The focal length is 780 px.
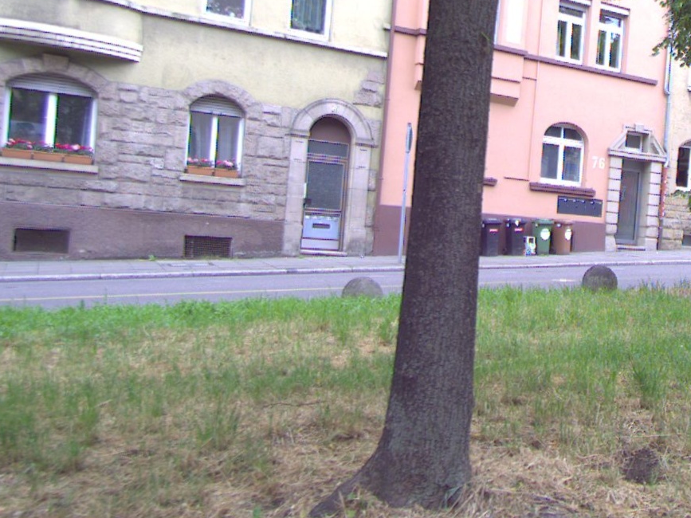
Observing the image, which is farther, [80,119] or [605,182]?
[605,182]

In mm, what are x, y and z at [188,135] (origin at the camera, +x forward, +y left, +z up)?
(18310, 3360, 2637)

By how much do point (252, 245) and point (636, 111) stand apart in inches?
451

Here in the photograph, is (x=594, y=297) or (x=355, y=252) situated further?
(x=355, y=252)

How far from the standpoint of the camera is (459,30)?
10.6 ft

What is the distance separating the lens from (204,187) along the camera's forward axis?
58.6ft

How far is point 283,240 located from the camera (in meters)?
18.4

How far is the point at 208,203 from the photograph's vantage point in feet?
58.9

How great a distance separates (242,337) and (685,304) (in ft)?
14.9

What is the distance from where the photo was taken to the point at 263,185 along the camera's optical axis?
18224 millimetres

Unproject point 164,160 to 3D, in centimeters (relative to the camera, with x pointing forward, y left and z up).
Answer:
(1755, 369, 200)

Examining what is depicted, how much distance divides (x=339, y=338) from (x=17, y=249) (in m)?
12.0

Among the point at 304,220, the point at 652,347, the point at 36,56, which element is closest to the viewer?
the point at 652,347

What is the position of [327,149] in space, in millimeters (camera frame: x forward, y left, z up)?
(18951, 384, 2495)

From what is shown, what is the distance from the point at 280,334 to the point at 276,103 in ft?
40.3

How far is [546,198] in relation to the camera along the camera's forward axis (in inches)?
816

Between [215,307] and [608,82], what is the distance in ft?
54.1

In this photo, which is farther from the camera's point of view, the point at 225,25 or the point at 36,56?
the point at 225,25

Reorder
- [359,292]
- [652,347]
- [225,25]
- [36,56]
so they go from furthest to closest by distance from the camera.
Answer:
[225,25] > [36,56] > [359,292] > [652,347]

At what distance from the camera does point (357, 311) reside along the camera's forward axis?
737 cm

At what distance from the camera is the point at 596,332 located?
627 centimetres

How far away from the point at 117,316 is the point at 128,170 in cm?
1077

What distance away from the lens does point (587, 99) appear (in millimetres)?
20890
